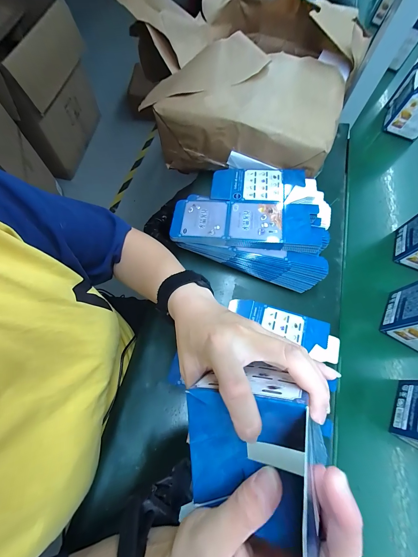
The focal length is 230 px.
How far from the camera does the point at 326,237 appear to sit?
1.309 feet

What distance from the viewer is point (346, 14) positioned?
1.772 feet

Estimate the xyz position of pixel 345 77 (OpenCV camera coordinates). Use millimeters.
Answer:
(275, -406, 477)

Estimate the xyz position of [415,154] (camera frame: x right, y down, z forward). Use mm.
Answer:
(499, -301, 573)

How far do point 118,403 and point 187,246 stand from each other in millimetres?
264

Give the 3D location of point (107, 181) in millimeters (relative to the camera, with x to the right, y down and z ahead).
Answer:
(-572, -549, 1313)

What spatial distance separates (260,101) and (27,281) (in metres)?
0.47

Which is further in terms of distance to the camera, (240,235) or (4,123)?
(4,123)

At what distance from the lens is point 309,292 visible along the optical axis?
0.41 metres

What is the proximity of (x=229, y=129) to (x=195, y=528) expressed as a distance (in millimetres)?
496

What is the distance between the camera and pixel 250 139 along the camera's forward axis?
1.338ft

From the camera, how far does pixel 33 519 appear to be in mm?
170

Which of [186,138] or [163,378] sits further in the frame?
[186,138]

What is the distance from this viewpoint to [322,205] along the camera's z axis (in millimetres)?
416

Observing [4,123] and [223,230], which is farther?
[4,123]

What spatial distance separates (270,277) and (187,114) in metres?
0.33

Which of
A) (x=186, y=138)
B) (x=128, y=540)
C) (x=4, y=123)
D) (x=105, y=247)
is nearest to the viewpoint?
(x=128, y=540)

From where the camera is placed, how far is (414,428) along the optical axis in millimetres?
310

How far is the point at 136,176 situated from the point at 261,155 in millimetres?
1126

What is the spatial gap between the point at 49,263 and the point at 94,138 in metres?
1.41

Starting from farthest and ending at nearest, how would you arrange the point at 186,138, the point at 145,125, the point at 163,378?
1. the point at 145,125
2. the point at 186,138
3. the point at 163,378

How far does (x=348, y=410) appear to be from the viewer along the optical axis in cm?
59.2

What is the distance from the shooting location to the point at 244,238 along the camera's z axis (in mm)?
376
